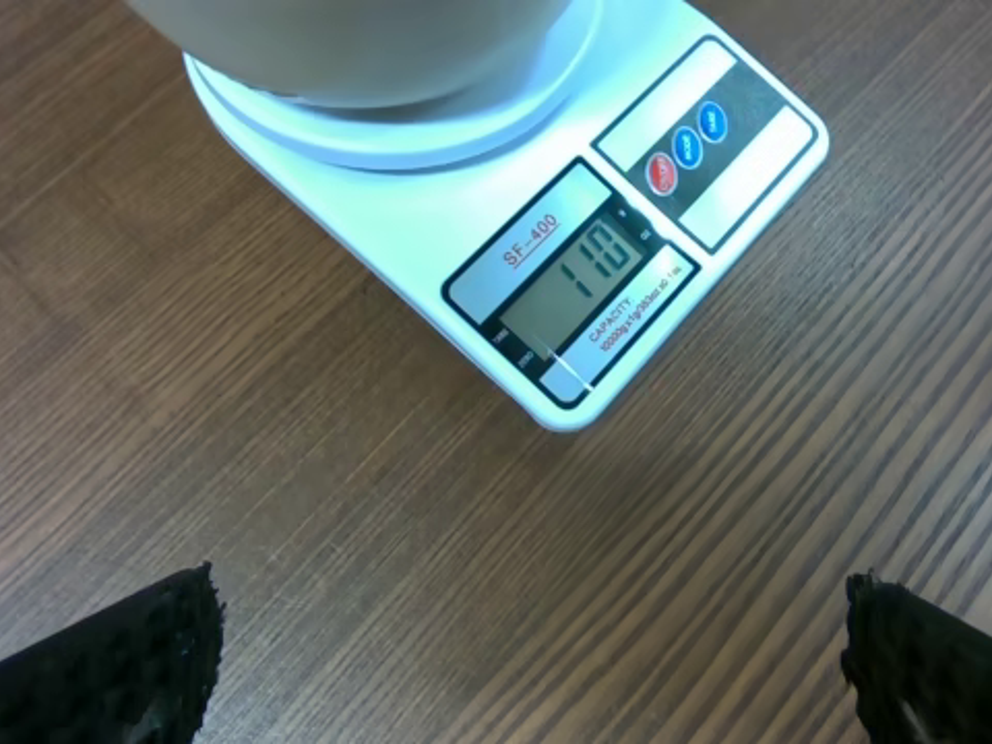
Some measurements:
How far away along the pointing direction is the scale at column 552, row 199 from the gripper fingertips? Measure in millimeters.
approx. 150 mm
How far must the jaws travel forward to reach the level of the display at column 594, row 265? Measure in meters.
approx. 0.138 m
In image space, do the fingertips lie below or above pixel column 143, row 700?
above
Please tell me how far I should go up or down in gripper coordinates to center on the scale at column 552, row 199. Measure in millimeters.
27 mm up
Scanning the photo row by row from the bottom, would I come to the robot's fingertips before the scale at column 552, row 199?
yes
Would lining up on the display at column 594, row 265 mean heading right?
yes
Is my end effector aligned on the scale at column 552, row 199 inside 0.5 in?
no
